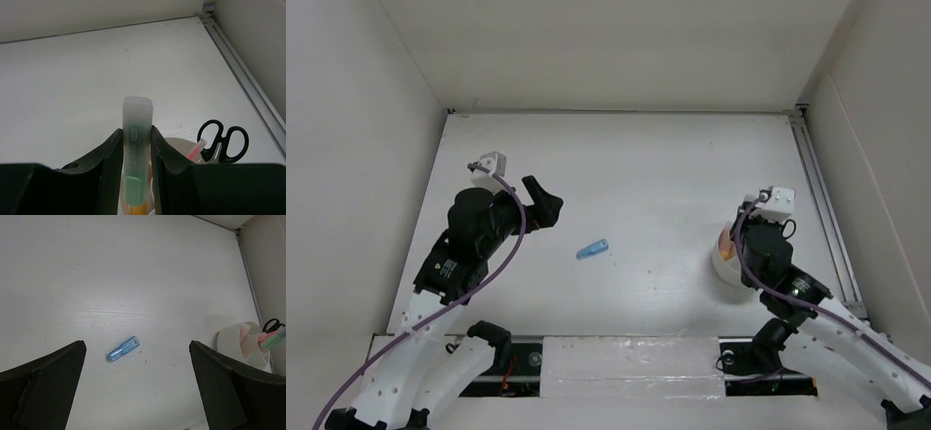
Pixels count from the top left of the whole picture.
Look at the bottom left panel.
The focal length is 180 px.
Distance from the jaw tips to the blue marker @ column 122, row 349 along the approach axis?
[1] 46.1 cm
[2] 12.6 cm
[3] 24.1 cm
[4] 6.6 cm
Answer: 2
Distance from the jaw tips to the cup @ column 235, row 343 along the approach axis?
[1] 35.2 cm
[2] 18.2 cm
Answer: 2
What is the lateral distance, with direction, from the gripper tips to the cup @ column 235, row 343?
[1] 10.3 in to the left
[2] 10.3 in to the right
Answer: 2
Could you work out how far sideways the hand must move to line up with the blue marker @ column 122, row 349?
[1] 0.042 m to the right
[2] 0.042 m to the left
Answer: 2
